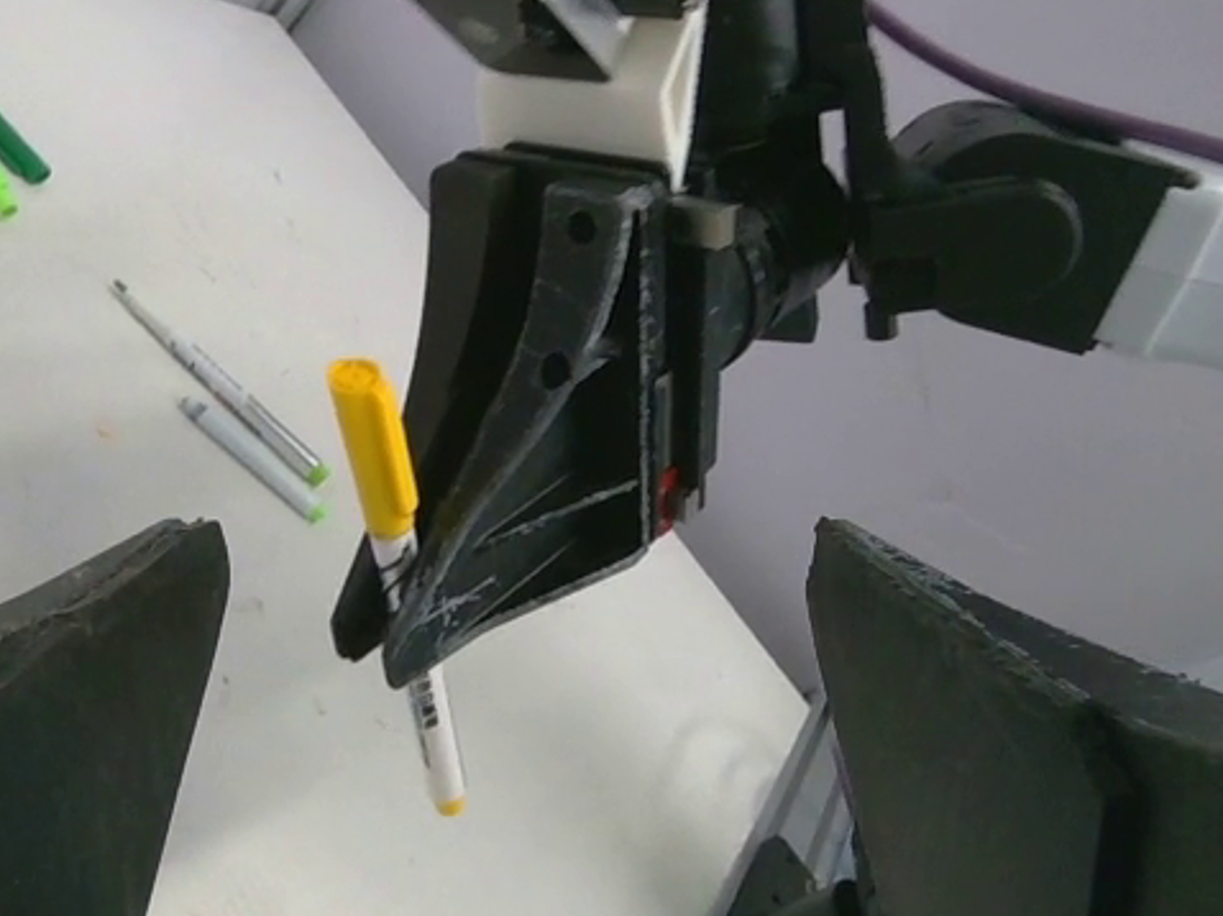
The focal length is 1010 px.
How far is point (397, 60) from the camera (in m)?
0.85
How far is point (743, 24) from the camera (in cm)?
27.7
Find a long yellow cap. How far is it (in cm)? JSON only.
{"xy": [364, 397], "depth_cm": 20.5}
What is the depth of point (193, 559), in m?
0.14
